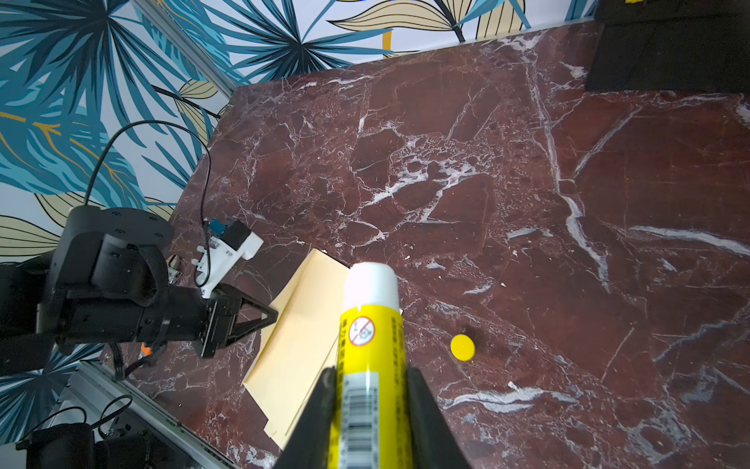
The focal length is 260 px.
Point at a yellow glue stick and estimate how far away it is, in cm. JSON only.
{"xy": [371, 428], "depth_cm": 6.9}
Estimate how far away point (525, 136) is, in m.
0.38
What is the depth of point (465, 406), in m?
0.29
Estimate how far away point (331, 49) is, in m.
0.61
